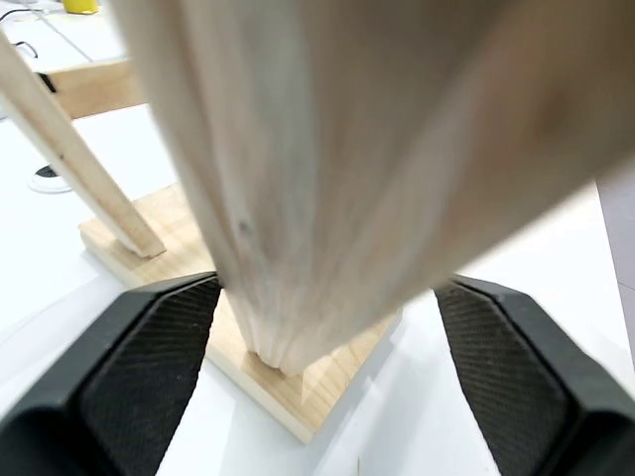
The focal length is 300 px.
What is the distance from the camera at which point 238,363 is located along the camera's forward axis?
0.17 metres

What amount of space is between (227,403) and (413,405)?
0.13m

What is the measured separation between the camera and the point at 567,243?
14.40 inches

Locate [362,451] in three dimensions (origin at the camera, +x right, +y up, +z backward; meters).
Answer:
(0.024, -0.120, -0.189)

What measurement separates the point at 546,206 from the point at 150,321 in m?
0.07

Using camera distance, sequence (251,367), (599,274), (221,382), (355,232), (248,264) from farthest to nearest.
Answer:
(599,274) → (221,382) → (251,367) → (248,264) → (355,232)

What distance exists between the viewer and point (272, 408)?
7.19 inches

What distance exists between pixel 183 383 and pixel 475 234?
0.07m

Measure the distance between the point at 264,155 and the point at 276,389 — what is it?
0.15 meters

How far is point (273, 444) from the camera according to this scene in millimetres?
183

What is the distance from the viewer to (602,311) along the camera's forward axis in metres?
0.30

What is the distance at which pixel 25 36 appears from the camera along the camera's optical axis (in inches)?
21.25

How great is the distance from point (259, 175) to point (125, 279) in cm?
20.2

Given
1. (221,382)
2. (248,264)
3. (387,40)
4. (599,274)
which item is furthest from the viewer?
(599,274)

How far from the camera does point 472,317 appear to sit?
0.239 feet

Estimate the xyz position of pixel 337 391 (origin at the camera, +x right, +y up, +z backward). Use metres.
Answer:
(0.008, -0.076, -0.174)

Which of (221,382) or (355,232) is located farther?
(221,382)

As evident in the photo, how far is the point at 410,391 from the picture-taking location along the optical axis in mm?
219

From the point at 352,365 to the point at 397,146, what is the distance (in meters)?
0.17

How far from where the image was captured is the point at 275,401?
17.0 cm

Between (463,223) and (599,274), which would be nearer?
(463,223)

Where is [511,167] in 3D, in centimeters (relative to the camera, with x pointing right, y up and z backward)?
(2.6, 1.3, -4.2)

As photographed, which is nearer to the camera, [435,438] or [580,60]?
[580,60]
